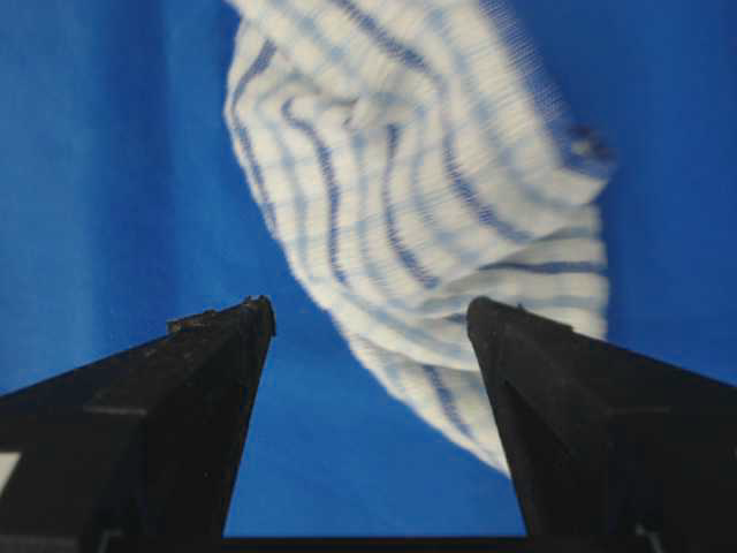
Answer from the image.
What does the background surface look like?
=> A plain blue surface
For the spot at <314, 90> and the spot at <120, 401>, which is farther from the camera? Reply in plain English.
=> For the spot at <314, 90> versus the spot at <120, 401>, the deeper object is the spot at <314, 90>.
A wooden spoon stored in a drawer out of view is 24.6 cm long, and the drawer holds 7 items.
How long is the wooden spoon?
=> The wooden spoon is 24.6 cm long.
How far does the camera sit from the spot at <260, 445>? Reply in plain English.
=> From the lens, the spot at <260, 445> is about 0.254 m away.
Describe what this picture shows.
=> A crumpled white cloth with blue stripes is seen between two black gripper fingers against a blue background.
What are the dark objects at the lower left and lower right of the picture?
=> Gripper fingers
